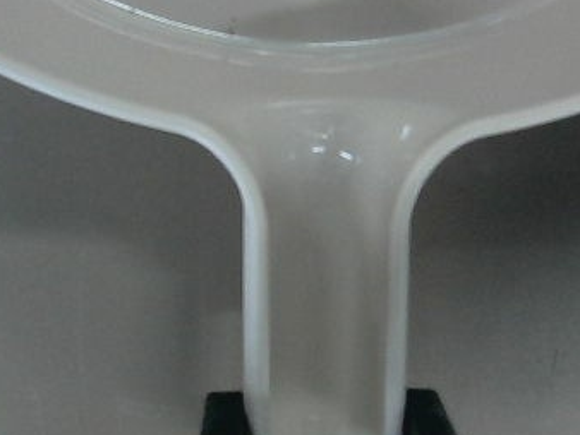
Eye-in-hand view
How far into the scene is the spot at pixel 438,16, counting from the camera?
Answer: About 7.8 inches
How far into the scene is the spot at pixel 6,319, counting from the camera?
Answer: About 8.8 inches
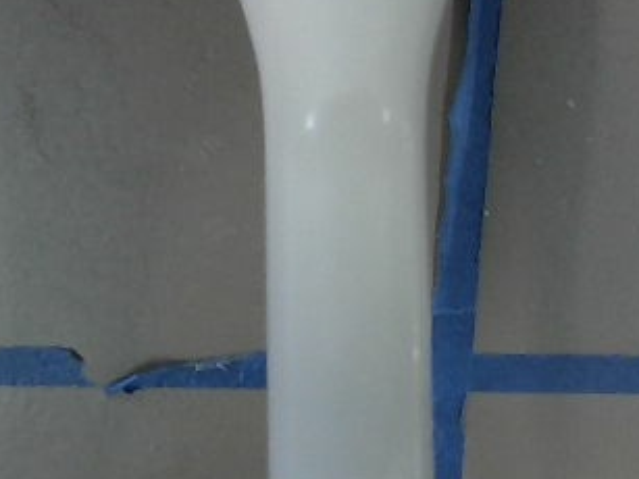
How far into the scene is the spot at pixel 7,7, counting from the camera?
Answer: About 7.5 inches
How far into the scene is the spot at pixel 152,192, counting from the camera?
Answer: About 8.1 inches
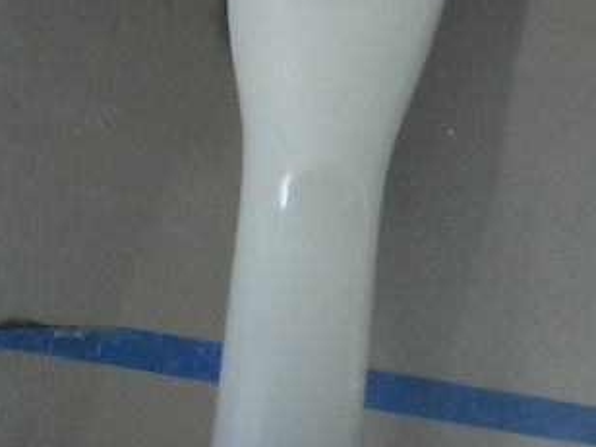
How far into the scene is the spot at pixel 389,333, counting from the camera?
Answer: About 8.4 inches
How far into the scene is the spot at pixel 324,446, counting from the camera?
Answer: About 5.6 inches
